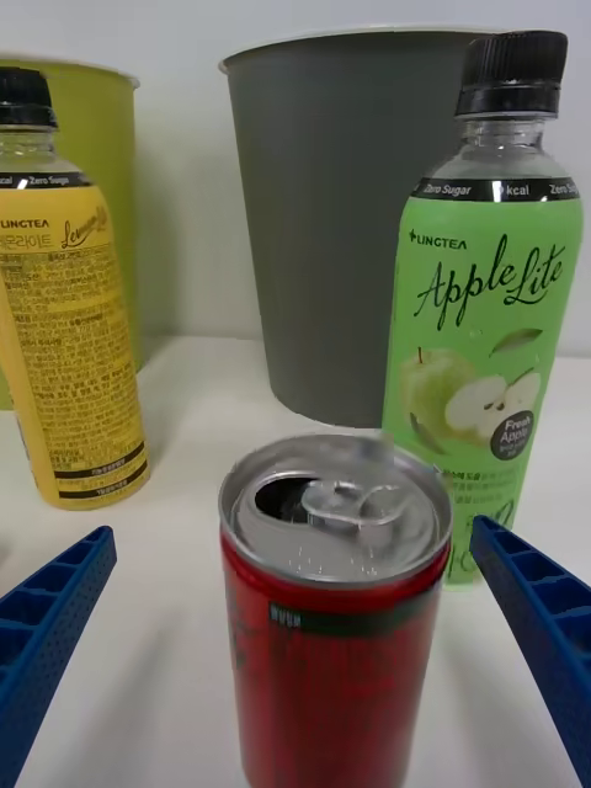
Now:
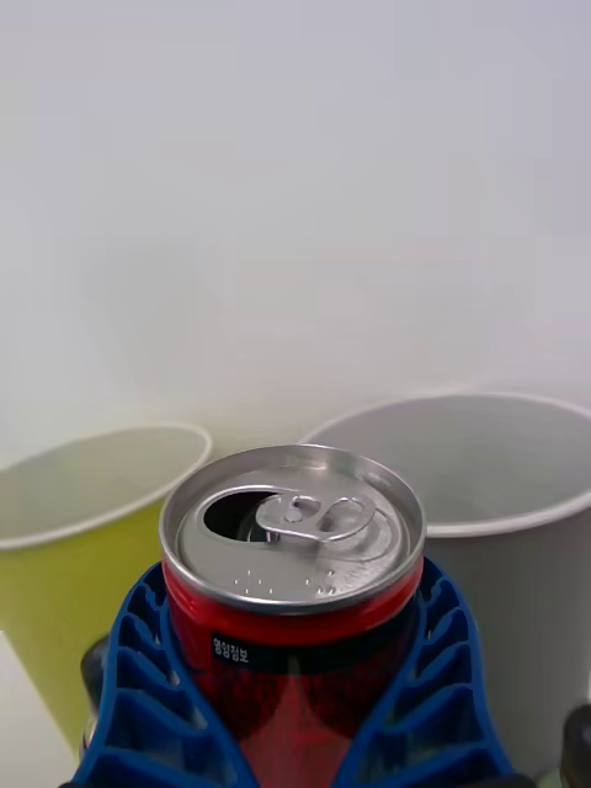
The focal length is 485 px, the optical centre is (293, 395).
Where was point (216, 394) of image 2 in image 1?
[146, 67]
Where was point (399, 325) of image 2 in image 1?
out of view
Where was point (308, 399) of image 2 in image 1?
hidden
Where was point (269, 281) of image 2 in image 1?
out of view
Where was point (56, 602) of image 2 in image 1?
out of view
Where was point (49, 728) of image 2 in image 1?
out of view
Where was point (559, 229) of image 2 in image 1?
out of view
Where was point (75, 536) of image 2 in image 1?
out of view
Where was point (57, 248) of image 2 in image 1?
out of view
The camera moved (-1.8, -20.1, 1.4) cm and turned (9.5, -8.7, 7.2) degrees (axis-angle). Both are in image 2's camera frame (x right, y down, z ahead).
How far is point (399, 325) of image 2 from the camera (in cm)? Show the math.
In image 1: out of view, so can't triangulate
Depth ≈ 40.2 cm
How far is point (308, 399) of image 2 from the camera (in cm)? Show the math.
In image 1: hidden, so can't triangulate
Depth ≈ 44.4 cm
